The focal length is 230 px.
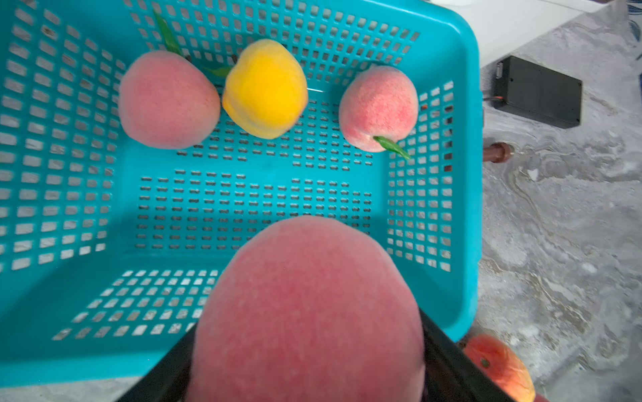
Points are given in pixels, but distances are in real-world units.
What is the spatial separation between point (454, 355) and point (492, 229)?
334 millimetres

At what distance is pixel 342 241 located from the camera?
0.261ft

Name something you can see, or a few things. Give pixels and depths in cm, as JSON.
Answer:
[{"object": "teal basket", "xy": [468, 194], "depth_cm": 19.3}, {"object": "yellow-orange peach", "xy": [266, 89], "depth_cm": 17.6}, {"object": "blushed peach", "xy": [379, 108], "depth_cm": 20.0}]

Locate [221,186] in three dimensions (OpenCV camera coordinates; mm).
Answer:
(-106, -15, 238)

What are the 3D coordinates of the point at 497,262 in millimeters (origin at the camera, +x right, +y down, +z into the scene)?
(255, 83, 336)

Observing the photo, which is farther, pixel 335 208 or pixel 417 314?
pixel 335 208

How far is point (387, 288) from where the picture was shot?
74mm

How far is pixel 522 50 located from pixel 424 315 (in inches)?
17.83

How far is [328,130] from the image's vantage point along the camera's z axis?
0.267 m

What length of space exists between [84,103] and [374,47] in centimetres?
25.5

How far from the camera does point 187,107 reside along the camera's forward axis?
17.4 cm

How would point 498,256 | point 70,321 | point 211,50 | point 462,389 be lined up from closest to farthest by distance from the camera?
point 462,389
point 70,321
point 211,50
point 498,256

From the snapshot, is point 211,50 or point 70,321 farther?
point 211,50

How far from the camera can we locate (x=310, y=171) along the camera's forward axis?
262mm

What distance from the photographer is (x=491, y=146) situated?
1.034 ft

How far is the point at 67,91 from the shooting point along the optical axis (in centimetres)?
16.3

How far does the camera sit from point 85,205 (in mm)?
183

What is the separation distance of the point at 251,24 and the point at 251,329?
22.7cm
